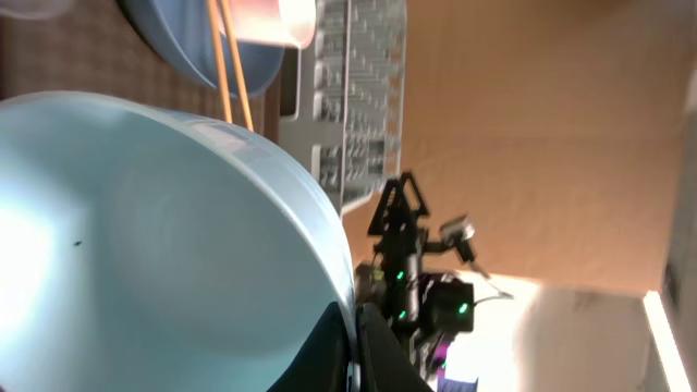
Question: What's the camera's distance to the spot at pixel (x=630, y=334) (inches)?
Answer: 91.1 inches

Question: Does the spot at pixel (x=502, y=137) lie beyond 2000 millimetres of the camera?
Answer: Nope

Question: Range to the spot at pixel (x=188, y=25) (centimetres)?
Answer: 31.4 centimetres

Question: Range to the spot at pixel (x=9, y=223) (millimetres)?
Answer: 108 millimetres

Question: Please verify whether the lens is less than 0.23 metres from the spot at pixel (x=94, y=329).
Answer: Yep

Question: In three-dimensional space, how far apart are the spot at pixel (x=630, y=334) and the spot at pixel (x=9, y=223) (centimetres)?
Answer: 307.9 centimetres

